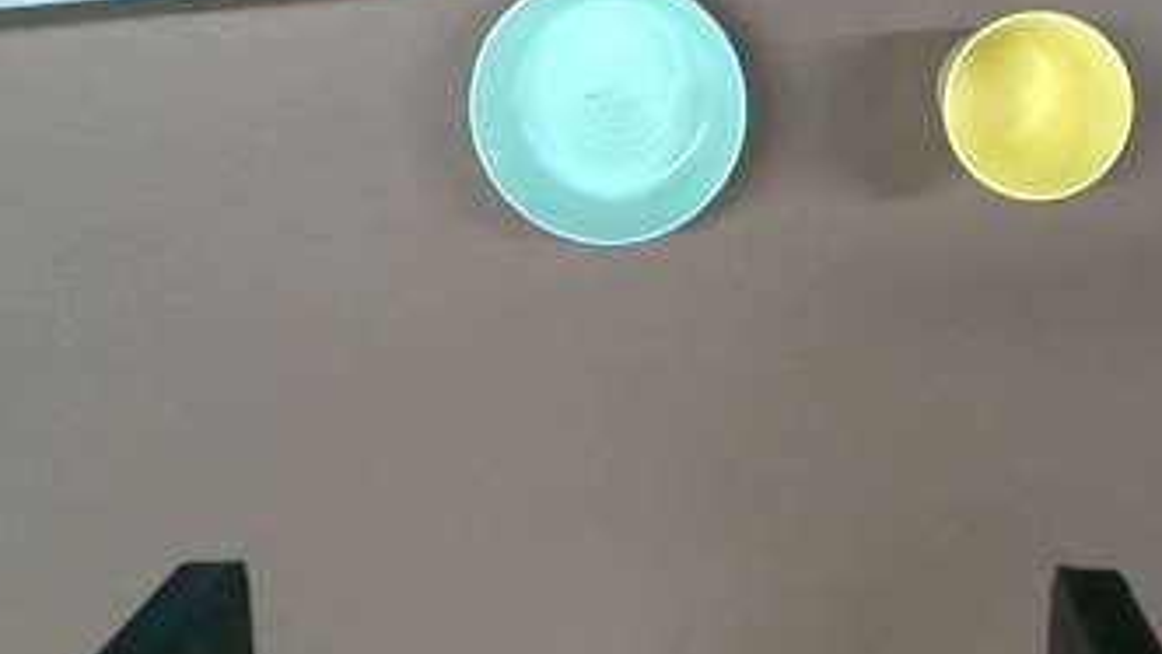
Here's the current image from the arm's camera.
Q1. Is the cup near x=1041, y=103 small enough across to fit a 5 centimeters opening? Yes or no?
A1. No

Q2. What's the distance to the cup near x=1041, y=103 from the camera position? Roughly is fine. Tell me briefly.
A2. The cup near x=1041, y=103 appears at a camera distance of 60 centimeters.

